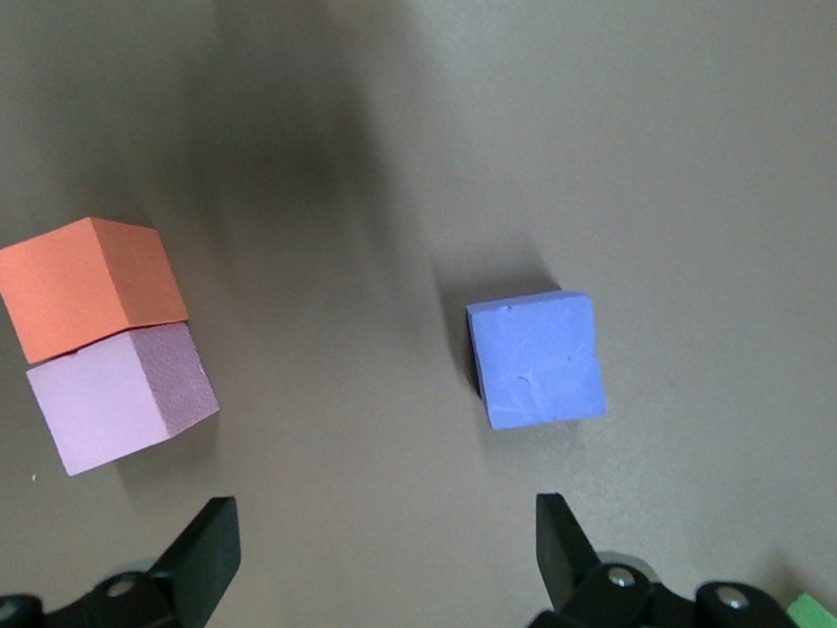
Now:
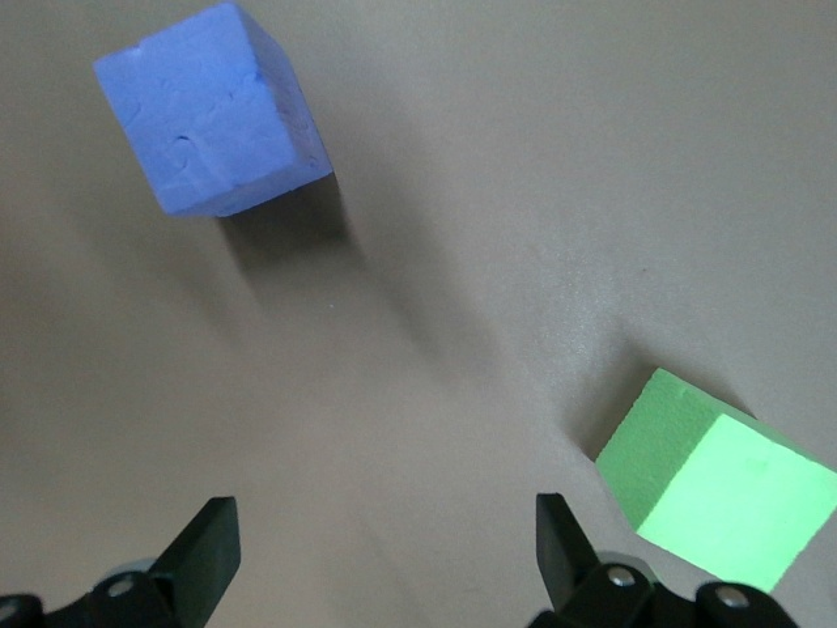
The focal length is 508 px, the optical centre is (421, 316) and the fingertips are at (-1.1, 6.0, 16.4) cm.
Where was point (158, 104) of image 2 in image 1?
[511, 350]
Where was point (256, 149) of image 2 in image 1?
[577, 398]
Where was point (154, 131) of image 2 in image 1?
[502, 368]
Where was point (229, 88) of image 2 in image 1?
[569, 352]
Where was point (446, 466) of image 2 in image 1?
out of view
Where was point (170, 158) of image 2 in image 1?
[509, 390]
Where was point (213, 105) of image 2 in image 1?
[554, 361]
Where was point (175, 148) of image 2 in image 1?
[515, 384]
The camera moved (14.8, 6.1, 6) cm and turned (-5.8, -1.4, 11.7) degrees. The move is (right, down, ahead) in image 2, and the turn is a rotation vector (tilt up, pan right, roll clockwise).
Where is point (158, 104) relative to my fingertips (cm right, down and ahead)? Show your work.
Match in image 1: (511, 350)
Lens distortion: small
With the camera's turn undone = (511, 350) rotated by (5.8, 1.4, -11.7) degrees = (524, 279)
Disparity in x = 524 - 158 = 366 px
Pixels from centre = 524 - 421 = 103 px
Depth = (focal length · move right - pixels from centre · move ahead) / disparity = (508 · 14.8 - 103 · 6) / 366 = (7518.4 - 618) / 366 = 6900.4 / 366 = 18.9 cm
Right of the camera ≈ -9.9 cm
Down from the camera ≈ -8.0 cm
Offset = (right, down, depth) - fingertips = (-9.9, -8.0, 18.9) - (-1.1, 6.0, 16.4) = (-8.8, -14.0, 2.5) cm
Between the fingers? no
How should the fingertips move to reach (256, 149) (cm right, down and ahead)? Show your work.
Match in image 1: (577, 398)
Lens distortion: small
With the camera's turn undone = (577, 398) rotated by (5.8, 1.4, -11.7) degrees = (598, 312)
Disparity in x = 598 - 256 = 342 px
Pixels from centre = 598 - 421 = 177 px
Depth = (focal length · move right - pixels from centre · move ahead) / disparity = (508 · 14.8 - 177 · 6) / 342 = (7518.4 - 1062) / 342 = 6456.4 / 342 = 18.9 cm
Right of the camera = (x - centre x) · depth / focal length = (256 - 421) · 18.9 / 508 = -6.1 cm
Down from the camera = (y - centre y) · depth / focal length = (149 - 316) · 18.9 / 508 = -6.2 cm
Offset = (right, down, depth) - fingertips = (-6.1, -6.2, 18.9) - (-1.1, 6.0, 16.4) = (-5.0, -12.2, 2.5) cm
Between the fingers? no
